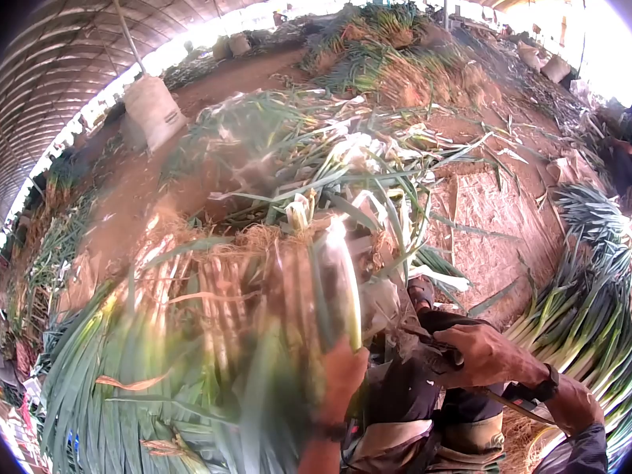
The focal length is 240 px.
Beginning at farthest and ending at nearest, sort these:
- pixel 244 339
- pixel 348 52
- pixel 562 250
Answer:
pixel 348 52 > pixel 562 250 > pixel 244 339

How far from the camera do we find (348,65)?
1722 mm

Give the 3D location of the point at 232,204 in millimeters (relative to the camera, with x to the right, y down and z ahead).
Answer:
(-441, -175, 1230)

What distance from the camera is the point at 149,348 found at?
44.3 centimetres

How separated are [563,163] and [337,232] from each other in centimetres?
152.1

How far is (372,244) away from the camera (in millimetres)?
672

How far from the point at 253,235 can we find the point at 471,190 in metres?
1.025

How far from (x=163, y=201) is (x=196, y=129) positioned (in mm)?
637

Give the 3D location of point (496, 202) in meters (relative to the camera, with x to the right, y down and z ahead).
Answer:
(0.874, -0.179, 0.939)

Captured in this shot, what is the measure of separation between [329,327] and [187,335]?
33.8cm

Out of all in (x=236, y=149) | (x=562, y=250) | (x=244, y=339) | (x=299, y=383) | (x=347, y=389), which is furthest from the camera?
(x=236, y=149)

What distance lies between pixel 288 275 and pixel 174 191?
1393 millimetres

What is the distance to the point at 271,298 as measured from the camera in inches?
22.56

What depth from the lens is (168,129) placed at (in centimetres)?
189.5

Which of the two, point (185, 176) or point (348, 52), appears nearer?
point (185, 176)

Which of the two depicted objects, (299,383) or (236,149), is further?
(236,149)

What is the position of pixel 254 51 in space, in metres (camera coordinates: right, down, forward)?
(-1.345, -4.016, 3.990)

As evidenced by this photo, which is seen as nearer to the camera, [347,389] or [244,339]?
[347,389]

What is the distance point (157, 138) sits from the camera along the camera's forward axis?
1.911 meters

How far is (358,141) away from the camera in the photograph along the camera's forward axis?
1.249 meters

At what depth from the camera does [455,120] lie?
135.0cm

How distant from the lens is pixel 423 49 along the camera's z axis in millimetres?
1545

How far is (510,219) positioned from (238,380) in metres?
1.225
